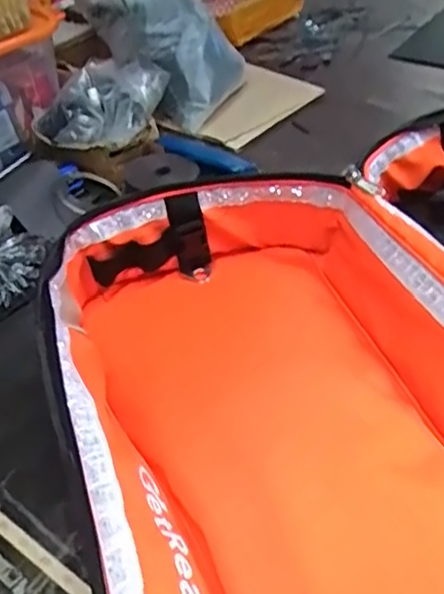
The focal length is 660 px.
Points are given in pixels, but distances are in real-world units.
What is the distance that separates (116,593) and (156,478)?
0.444 feet

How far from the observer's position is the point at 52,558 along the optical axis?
0.53 metres

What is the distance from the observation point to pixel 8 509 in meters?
0.56

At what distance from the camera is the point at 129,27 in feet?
3.20

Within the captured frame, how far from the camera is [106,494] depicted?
0.45m

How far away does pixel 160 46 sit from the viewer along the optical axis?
972 mm

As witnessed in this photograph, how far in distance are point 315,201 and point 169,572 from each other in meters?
0.42

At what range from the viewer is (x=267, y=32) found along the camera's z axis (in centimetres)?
123.0

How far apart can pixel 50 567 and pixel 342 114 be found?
0.75 meters

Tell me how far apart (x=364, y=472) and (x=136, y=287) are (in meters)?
0.33

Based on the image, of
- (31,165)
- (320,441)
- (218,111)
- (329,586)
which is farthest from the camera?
(218,111)

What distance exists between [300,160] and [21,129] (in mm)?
418

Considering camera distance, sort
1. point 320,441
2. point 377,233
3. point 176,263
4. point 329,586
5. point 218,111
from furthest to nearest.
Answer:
point 218,111 > point 176,263 > point 377,233 > point 320,441 > point 329,586

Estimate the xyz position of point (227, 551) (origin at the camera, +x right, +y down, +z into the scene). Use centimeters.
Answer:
(0.4, 18.5, 50.0)

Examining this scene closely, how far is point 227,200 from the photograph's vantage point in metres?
0.71

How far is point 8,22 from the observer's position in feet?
2.83

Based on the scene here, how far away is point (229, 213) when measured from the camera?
726 mm

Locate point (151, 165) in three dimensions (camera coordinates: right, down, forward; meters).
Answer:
(-0.095, -0.177, 0.885)

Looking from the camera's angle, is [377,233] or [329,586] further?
[377,233]

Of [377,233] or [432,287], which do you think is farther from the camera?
[377,233]

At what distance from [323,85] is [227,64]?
0.618ft

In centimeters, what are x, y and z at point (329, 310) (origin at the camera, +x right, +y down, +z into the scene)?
(10.8, 1.3, 67.8)
